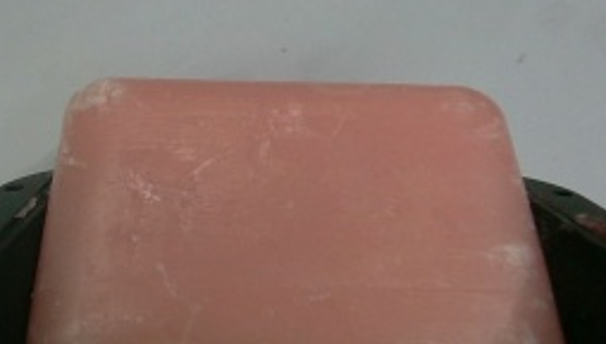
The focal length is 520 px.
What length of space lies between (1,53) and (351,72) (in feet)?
0.280

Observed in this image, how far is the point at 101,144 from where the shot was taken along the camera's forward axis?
0.244 feet

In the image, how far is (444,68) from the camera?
133 millimetres

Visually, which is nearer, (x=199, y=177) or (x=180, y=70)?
(x=199, y=177)

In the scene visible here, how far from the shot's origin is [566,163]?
126 millimetres

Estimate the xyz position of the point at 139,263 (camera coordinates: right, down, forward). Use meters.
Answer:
(-0.022, 0.013, 0.068)

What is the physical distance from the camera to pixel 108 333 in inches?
2.52

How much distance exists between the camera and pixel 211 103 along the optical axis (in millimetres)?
80

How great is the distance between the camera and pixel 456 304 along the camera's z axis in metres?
0.073

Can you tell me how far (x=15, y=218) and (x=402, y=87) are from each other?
64 mm

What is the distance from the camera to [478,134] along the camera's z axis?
3.35 inches

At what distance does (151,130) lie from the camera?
3.01 inches

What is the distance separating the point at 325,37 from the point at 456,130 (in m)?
0.058

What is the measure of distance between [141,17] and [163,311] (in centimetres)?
8.7

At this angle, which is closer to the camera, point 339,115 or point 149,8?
point 339,115

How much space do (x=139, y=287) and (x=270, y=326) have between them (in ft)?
0.059

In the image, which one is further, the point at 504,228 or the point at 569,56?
the point at 569,56

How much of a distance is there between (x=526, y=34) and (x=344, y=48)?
4.8 centimetres

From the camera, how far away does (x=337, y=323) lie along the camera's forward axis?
6.9 cm

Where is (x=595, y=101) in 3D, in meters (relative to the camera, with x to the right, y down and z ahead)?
(0.069, -0.017, 0.135)

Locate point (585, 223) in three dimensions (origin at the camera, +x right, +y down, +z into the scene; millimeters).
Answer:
(40, 7, 80)
